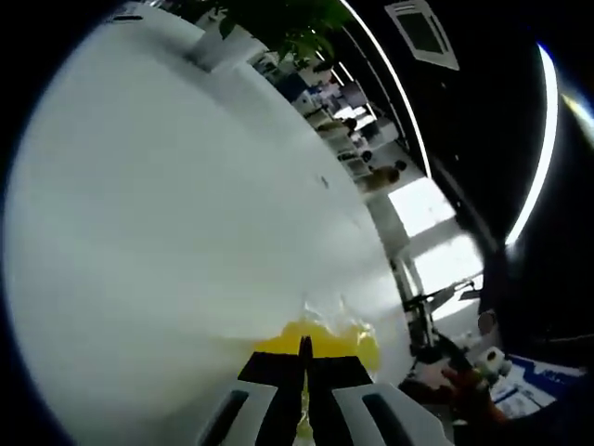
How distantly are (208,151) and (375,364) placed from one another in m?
0.364

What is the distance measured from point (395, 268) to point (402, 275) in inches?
5.73

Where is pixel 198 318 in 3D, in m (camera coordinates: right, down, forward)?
(-0.077, 0.054, 0.117)

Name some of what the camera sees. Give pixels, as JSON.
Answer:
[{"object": "yellow block", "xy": [329, 338]}]

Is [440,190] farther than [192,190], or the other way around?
[440,190]

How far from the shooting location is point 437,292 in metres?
0.912

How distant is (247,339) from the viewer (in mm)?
144

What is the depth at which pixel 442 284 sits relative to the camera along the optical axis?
3.705 meters

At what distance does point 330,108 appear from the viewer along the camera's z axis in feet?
8.986

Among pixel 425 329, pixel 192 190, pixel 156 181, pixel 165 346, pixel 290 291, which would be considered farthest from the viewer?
pixel 425 329

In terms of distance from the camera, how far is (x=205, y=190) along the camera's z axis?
0.566 feet

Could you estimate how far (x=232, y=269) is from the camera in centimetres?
16.4

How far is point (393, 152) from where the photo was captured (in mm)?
5438

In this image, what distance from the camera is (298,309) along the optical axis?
0.217 meters

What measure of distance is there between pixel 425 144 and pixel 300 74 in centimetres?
373.4

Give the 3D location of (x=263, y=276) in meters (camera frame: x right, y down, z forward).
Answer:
(-0.044, 0.035, 0.195)

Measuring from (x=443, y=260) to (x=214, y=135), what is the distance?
16.455 ft

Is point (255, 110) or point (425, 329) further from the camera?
point (425, 329)
